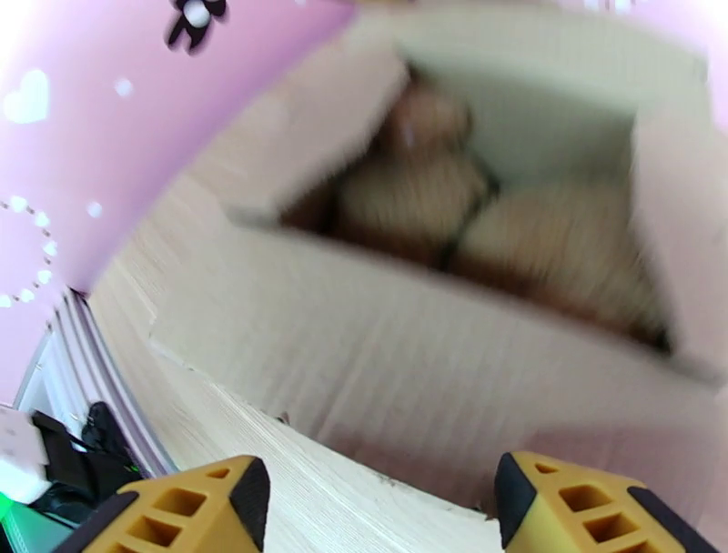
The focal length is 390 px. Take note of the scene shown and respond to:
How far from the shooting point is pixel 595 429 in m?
0.10

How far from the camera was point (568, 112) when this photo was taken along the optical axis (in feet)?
0.56

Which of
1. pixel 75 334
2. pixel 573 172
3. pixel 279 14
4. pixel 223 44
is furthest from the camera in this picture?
pixel 279 14

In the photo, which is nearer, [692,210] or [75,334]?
[692,210]

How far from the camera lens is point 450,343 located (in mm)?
117

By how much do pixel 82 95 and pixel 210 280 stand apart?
1.357 feet

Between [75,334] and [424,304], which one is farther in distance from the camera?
[75,334]

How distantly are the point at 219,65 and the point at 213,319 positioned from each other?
1.562 feet

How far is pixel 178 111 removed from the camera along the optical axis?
43.8 centimetres

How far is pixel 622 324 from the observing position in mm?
147

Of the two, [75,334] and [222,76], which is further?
[222,76]

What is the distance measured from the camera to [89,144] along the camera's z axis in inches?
14.02

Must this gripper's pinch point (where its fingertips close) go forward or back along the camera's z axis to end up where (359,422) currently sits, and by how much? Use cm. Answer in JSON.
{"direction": "forward", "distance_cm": 2.1}

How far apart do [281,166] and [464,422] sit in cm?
12.2

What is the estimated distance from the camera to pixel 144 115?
0.40 m

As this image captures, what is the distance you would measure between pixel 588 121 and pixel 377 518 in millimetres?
297

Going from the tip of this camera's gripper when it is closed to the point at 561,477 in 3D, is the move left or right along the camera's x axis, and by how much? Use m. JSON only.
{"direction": "right", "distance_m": 0.040}

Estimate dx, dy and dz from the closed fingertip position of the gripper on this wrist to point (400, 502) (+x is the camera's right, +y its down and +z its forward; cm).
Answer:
(1.6, 11.0, 15.8)

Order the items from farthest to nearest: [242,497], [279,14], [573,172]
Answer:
[279,14] → [573,172] → [242,497]

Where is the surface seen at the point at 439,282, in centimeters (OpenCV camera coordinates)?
(2.1, -0.1, 12.8)

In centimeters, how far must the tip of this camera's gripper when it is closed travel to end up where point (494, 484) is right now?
3.2

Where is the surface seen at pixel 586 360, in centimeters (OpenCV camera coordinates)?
(6.6, 2.3, 10.6)

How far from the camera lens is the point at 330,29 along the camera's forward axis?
0.54m

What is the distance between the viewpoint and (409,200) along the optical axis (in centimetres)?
21.1

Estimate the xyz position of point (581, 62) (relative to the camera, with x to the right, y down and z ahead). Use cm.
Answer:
(11.0, -12.0, 15.3)

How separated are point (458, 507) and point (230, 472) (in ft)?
0.21

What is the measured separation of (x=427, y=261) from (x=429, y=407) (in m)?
0.11
